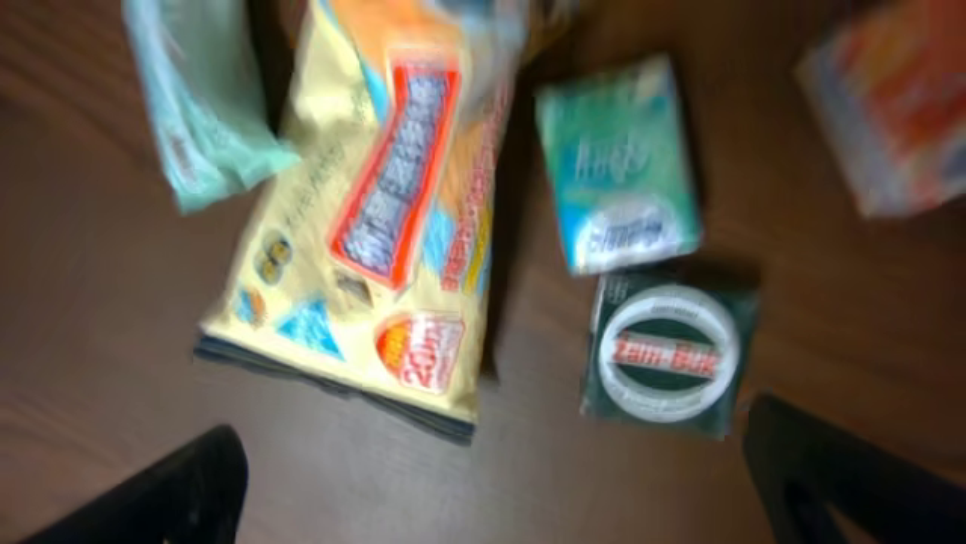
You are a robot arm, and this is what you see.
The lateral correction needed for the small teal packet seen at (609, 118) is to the right.
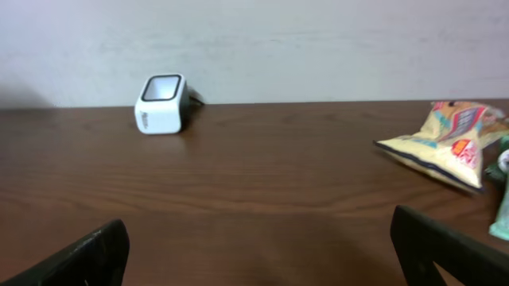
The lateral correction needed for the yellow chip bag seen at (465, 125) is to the right.
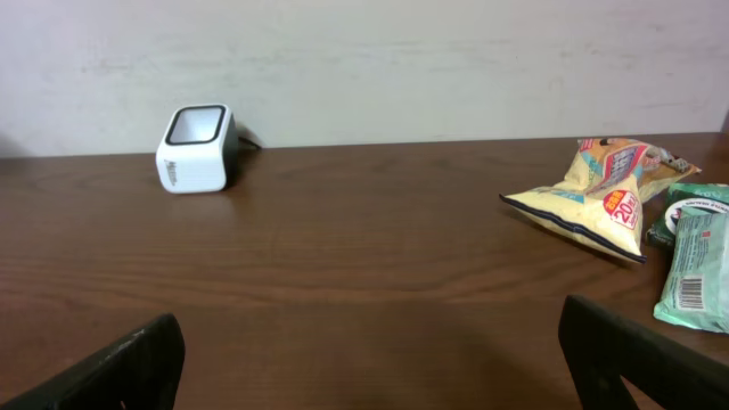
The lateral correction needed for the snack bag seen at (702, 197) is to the right.
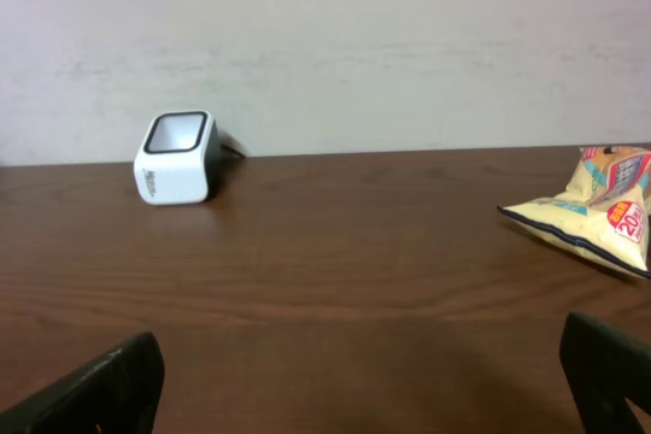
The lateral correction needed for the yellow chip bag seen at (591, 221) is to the right.
